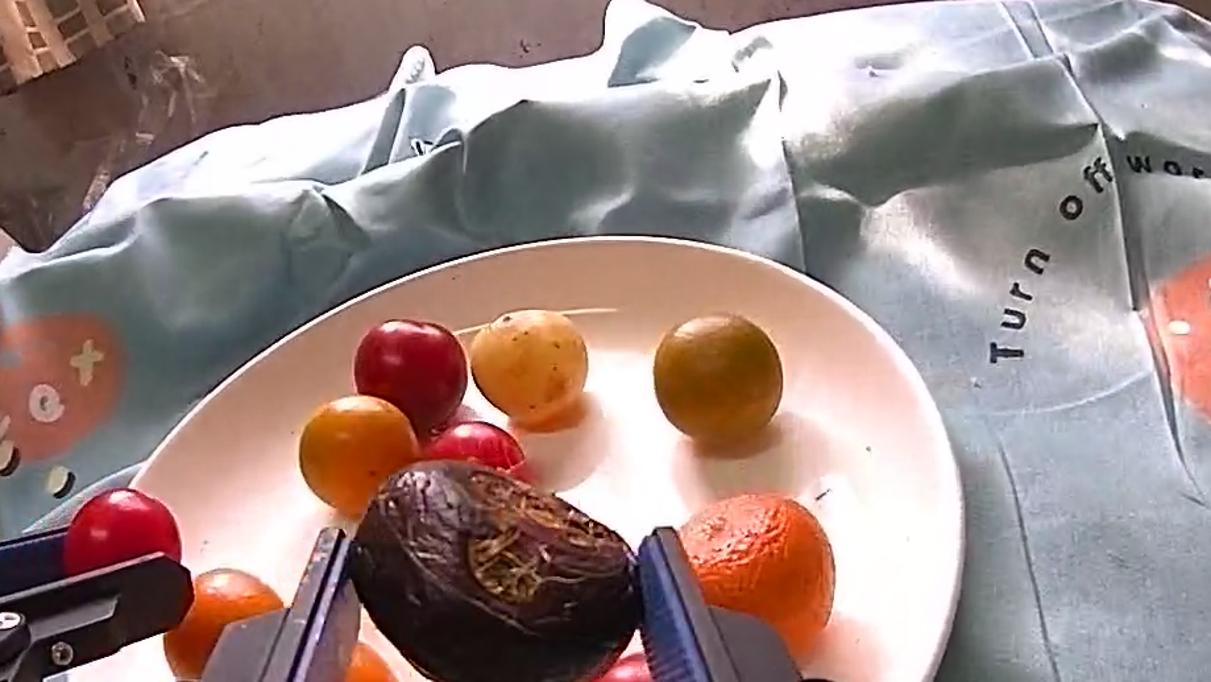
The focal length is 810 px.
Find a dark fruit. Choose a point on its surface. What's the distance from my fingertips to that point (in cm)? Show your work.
Where the fingertips would meet: pixel (512, 568), depth: about 12.9 cm
Dark fruit: pixel (497, 600), depth: about 10.7 cm
Ahead = object depth - fingertip depth = 10.7 - 12.9 = -2.2 cm
Right of the fingertips: about -0.2 cm
Down from the fingertips: about -0.2 cm
Straight-line distance = sqrt(ahead^2 + right^2 + down^2) = sqrt((-2.2)^2 + (-0.2)^2 + (-0.2)^2) = 2.2 cm
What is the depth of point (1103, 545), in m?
0.153
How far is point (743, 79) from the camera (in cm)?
33.0
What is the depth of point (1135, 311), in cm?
21.4
